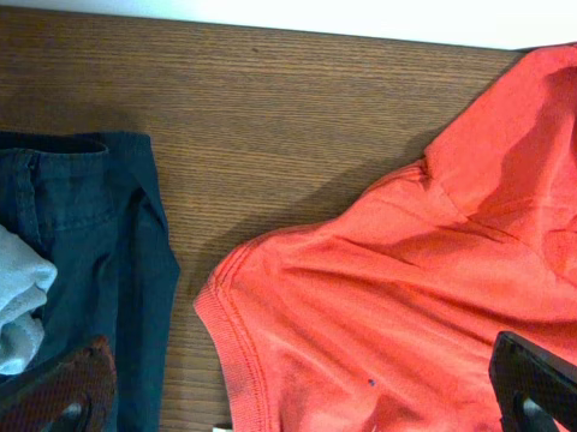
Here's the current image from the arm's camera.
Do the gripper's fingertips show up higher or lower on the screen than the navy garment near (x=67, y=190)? Lower.
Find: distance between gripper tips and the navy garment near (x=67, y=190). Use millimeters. Approx. 154 mm.
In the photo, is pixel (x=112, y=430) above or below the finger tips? Below.
